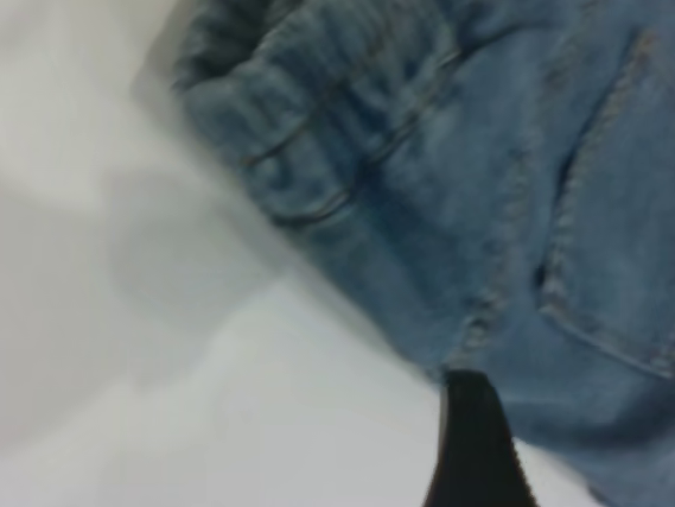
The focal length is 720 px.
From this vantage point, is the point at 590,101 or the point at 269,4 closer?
the point at 269,4

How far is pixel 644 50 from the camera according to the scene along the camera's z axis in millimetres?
278

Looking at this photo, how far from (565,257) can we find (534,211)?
27 mm

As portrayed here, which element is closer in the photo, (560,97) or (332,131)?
(332,131)

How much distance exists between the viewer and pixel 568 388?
11.05 inches

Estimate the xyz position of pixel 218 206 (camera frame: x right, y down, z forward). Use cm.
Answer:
(-3.2, -1.3, 19.7)

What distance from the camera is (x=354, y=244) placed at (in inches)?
7.91

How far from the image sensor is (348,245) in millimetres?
200

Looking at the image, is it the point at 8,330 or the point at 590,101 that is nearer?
the point at 8,330

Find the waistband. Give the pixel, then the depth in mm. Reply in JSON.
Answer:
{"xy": [301, 125], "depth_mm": 173}

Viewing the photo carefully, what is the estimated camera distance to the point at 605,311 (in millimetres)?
283

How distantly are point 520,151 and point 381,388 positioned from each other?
0.092m

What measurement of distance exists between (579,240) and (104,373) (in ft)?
0.574

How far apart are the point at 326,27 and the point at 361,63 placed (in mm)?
13

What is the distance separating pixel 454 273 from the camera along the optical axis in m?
0.228

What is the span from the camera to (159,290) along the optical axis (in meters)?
0.190

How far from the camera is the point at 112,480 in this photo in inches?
7.52

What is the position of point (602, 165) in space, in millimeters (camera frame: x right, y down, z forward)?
(99, -33, 274)
